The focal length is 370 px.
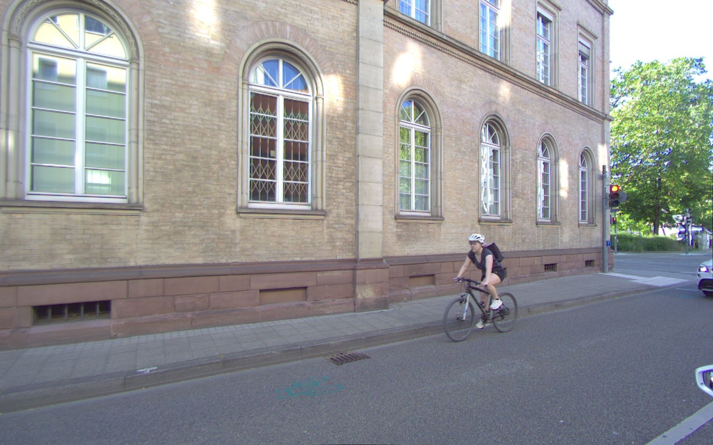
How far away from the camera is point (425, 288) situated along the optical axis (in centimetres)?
828

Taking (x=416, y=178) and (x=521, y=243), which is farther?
(x=521, y=243)

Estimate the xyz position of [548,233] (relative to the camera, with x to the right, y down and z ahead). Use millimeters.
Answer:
(6238, 257, 12038)

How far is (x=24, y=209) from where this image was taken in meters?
4.70

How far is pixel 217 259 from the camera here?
5785 mm

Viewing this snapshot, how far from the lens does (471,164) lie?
9.56 m

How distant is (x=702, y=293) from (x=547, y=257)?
370 centimetres

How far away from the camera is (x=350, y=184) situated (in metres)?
6.98

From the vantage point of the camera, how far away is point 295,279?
632 cm

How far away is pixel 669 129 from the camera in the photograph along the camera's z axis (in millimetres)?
27337

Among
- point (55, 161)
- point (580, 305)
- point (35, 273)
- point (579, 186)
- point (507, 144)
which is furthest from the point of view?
point (579, 186)

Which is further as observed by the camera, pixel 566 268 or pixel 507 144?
pixel 566 268

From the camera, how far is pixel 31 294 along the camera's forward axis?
4.64 metres

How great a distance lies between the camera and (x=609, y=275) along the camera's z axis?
12410 mm

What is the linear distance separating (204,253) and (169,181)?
1.16 m

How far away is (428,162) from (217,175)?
5009 mm

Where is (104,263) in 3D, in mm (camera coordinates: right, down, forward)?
(-3554, 507, 5095)

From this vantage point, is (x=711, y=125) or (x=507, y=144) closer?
(x=507, y=144)

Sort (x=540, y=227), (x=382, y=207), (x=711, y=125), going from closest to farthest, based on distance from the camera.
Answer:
(x=382, y=207), (x=540, y=227), (x=711, y=125)

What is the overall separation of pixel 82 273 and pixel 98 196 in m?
1.08

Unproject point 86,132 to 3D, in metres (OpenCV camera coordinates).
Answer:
(-4.16, -1.35, 5.58)

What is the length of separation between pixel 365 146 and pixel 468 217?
153 inches

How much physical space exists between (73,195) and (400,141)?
611cm
